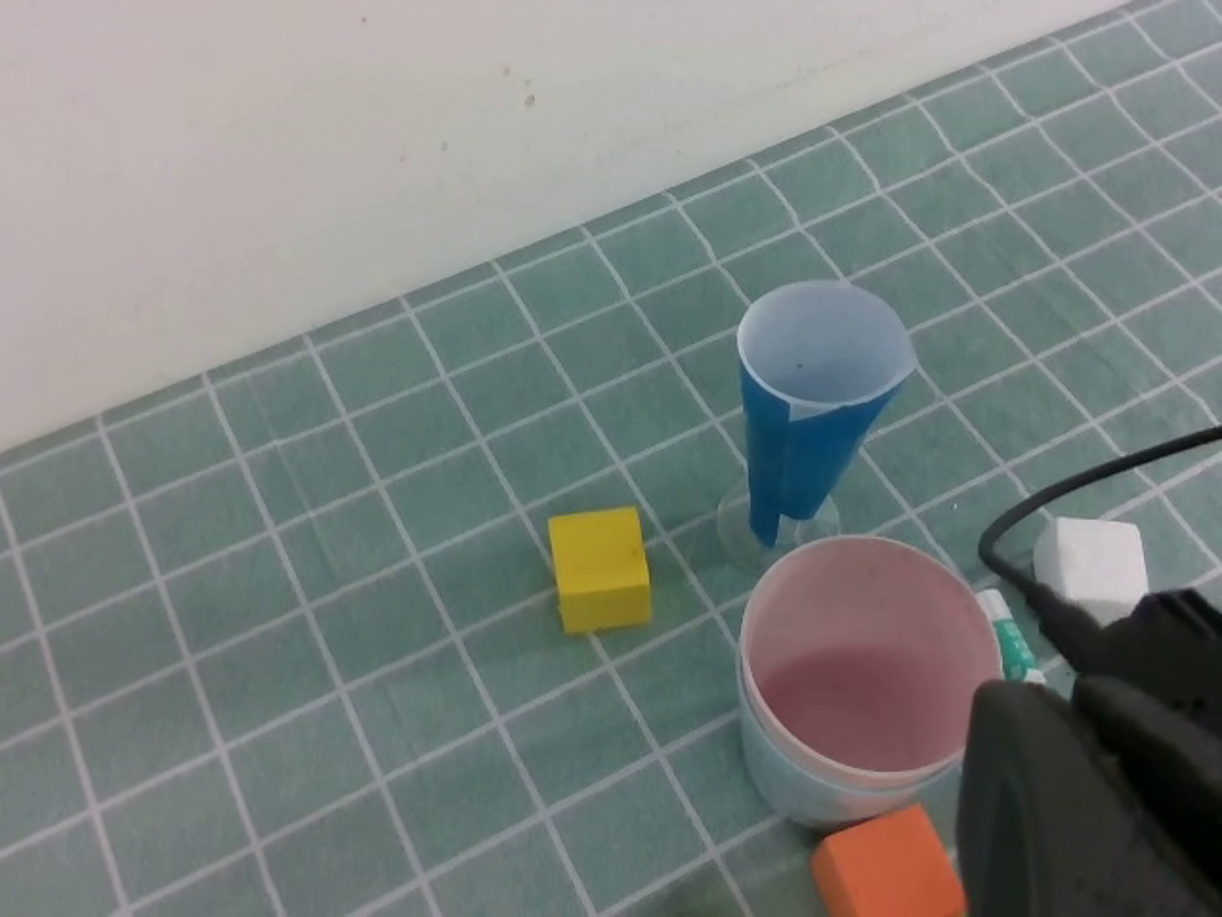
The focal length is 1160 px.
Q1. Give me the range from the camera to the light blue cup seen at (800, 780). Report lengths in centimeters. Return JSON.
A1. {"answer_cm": 36.2}

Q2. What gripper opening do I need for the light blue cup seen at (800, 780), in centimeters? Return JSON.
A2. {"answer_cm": 8.0}

